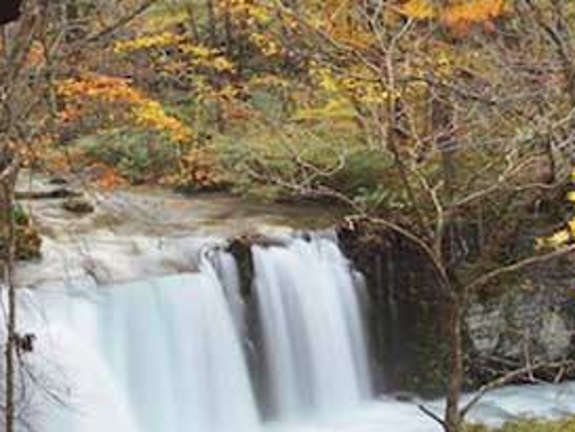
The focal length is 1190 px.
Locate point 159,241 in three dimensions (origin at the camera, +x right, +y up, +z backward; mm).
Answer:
(-2078, -405, -19392)

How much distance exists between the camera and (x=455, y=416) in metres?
7.58

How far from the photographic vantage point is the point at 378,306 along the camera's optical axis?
67.9 feet

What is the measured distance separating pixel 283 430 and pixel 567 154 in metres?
10.2

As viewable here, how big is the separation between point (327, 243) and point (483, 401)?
3.72 meters

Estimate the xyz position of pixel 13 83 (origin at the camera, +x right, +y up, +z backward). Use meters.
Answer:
(-2.17, 1.06, -9.49)

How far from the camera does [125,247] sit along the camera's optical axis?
19.1 m

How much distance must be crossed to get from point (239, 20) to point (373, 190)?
646 centimetres

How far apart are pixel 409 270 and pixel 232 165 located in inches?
147

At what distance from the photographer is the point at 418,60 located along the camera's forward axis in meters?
8.69

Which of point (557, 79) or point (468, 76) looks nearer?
point (557, 79)

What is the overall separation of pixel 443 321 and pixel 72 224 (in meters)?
6.58

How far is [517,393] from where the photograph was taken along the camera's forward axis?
20.5 m

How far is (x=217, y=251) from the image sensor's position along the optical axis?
751 inches

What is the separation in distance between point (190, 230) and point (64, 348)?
4353 millimetres

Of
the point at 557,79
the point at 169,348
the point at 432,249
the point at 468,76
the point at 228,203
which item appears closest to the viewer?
the point at 432,249

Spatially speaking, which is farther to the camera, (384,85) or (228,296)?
(228,296)

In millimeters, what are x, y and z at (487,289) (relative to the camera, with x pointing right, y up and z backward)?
(3362, -1234, -20063)

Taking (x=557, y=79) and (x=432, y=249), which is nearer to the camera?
(x=432, y=249)

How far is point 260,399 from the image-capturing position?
18627 millimetres

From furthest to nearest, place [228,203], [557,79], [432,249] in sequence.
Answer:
[228,203]
[557,79]
[432,249]

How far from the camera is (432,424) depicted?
19355mm

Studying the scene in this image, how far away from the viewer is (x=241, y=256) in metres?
19.1
